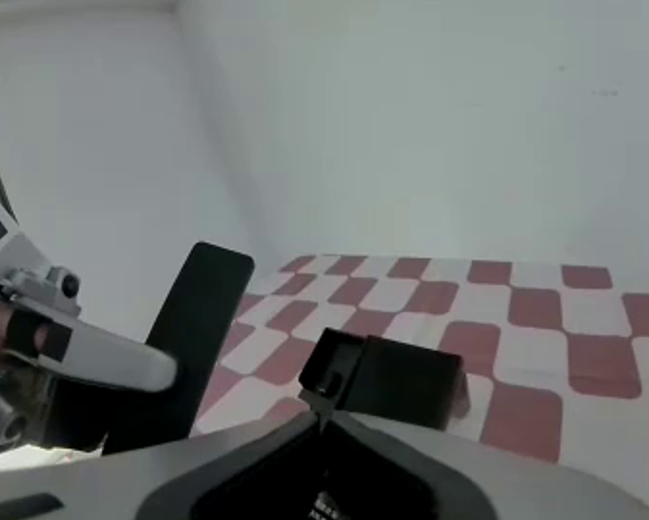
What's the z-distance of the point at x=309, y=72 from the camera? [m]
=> approximately 1.027 m
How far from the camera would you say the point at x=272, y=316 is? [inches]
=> approximately 19.2 in
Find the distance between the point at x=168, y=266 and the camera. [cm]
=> approximately 136.5 cm
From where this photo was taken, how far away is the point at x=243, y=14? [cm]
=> approximately 103.4 cm
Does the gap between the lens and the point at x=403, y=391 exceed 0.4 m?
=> no
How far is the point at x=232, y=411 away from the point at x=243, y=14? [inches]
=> approximately 57.8 in
